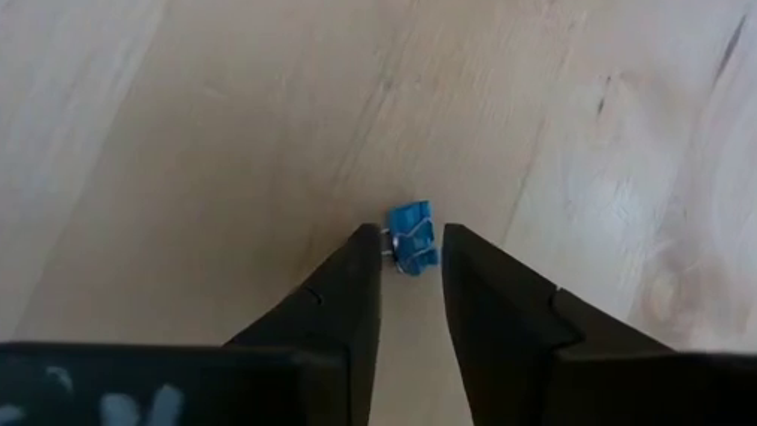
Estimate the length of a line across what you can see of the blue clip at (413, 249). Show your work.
Real size ≈ 1.7 cm
Opposite edges: (407, 204), (417, 275)
Size in the image = √((417 - 407)² + (275 - 204)²) = 72 px
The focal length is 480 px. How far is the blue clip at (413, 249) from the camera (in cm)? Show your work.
Distance = focal length · real size / size in the image = 480 · 1.7 / 72 = 11.3 cm
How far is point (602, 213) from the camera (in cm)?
13.3
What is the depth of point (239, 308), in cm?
10.3
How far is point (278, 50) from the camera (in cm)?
10.5
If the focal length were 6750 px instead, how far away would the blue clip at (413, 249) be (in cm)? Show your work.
Distance = focal length · real size / size in the image = 6750 · 1.7 / 72 = 159.4 cm
